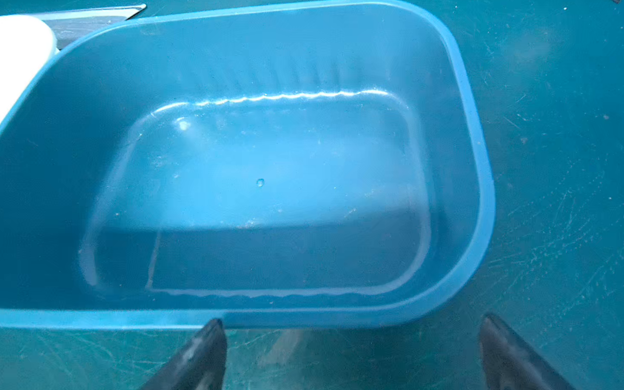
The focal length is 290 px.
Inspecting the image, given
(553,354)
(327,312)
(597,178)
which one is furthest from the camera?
(597,178)

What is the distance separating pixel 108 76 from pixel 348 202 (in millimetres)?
180

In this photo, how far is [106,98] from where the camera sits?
0.211 meters

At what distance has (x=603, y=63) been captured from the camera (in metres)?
0.181

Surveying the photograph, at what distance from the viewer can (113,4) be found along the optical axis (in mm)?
331

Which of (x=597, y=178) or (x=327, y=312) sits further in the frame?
(x=597, y=178)

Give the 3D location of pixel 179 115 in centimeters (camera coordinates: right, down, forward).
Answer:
(-10.2, -6.0, 23.4)

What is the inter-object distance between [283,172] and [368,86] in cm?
8.5

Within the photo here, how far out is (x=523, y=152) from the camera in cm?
16.9

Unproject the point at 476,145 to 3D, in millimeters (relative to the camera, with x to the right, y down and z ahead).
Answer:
(68, -19, 110)

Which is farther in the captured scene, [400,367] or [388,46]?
[388,46]

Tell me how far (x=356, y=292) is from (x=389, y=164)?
76 mm

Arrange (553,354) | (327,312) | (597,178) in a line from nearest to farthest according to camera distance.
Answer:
(327,312)
(553,354)
(597,178)

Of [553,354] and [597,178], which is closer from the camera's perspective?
[553,354]

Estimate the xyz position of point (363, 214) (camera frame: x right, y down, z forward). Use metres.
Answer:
(0.032, 0.011, 0.174)

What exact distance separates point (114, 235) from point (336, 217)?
0.473 feet

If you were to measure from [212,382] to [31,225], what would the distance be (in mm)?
149

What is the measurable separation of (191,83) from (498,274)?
23.7 centimetres

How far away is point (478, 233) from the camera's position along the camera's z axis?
98 mm

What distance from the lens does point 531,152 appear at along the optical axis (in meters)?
0.168

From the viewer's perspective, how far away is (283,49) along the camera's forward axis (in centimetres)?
18.8

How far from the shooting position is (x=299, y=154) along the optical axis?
0.200m

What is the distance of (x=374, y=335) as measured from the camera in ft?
0.497
